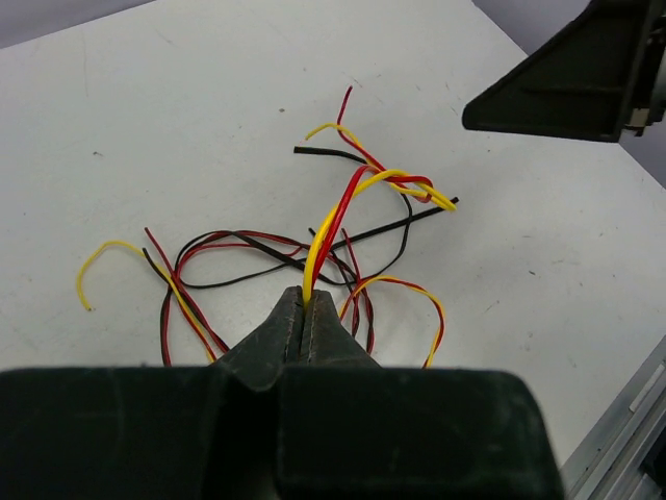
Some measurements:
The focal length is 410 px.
[request] Looking at this photo, what's the depth of the surface at column 409, row 158?
[reply] approximately 49.5 centimetres
[request] The surface at column 28, row 349 or the surface at column 648, row 451, farther from camera?
[reply] the surface at column 648, row 451
[request] Can you measure the surface at column 559, row 423 to the surface at column 20, row 353?
[reply] approximately 50.8 centimetres
[request] Say which is nearer to the lens: the surface at column 287, row 142 or the surface at column 657, row 130.
[reply] the surface at column 287, row 142
[request] What's the camera depth reading for the surface at column 20, row 353?
[reply] approximately 34.1 centimetres
